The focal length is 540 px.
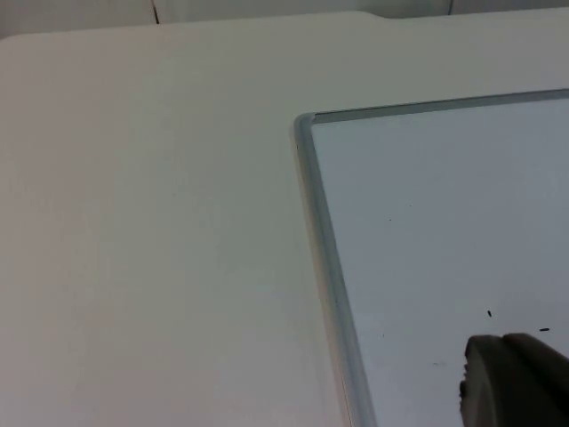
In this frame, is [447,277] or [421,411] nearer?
[421,411]

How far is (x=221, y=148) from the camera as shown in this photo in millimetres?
559

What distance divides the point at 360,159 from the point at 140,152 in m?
0.221

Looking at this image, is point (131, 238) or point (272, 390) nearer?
point (272, 390)

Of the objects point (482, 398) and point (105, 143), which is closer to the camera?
point (482, 398)

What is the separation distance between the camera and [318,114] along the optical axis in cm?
59.3

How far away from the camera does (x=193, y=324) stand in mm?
424

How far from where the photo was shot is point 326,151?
55.5 centimetres

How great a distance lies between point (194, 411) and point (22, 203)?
262 mm

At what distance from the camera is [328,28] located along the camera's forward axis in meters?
0.711

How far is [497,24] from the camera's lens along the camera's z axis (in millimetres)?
713

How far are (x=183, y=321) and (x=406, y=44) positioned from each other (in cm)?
46.0

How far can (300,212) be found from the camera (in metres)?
0.502

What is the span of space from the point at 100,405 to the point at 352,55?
486 mm

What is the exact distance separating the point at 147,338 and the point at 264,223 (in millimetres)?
144

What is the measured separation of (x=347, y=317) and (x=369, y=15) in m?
0.466

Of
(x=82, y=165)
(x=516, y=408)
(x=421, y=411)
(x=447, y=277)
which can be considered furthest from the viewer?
(x=82, y=165)

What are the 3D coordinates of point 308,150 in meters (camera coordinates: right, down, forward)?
(0.021, -0.074, 0.556)

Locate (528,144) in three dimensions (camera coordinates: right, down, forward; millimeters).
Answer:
(243, -80, 556)

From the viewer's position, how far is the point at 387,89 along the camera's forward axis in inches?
24.56

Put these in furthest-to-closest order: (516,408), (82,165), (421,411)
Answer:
1. (82,165)
2. (421,411)
3. (516,408)

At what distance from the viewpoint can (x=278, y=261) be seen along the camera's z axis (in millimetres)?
464

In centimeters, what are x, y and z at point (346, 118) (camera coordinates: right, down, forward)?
(6.3, -11.3, 58.8)
